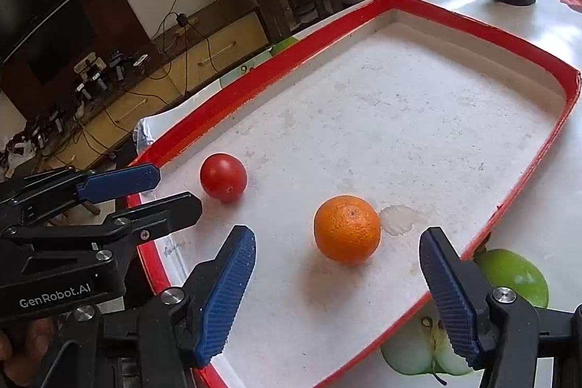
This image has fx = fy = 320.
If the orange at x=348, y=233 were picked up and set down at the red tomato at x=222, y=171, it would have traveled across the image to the left.
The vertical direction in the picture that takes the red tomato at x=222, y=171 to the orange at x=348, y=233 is down.
